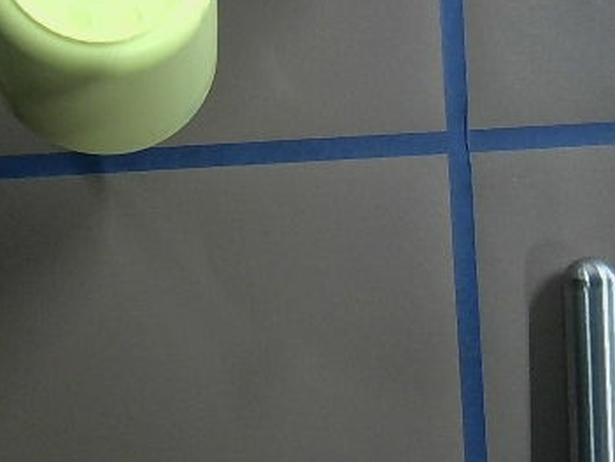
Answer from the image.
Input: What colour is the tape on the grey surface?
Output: Blue
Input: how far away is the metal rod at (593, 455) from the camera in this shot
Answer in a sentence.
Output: The camera is 34.5 cm from the metal rod at (593, 455).
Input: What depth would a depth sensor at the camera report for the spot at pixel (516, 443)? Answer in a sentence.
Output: That's 35.4 cm.
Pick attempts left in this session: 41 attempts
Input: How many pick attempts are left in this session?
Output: There are 41 pick attempts left in this session.
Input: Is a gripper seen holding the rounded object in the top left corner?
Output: No, nothing is seen holding it
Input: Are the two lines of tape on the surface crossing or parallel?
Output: Crossing
